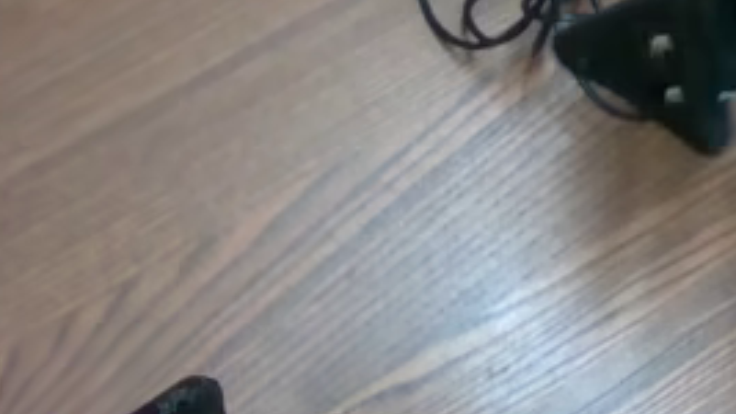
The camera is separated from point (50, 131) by 56.3 cm.
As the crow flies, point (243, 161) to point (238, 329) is 9.7 cm.
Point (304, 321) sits 52.2 cm from the camera.
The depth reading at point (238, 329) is 52.4 cm.
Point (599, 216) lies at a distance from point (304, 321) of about 17.8 cm.
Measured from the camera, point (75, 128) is 56.2 cm away.
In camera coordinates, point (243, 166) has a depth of 54.6 cm.
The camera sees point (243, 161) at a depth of 54.7 cm.
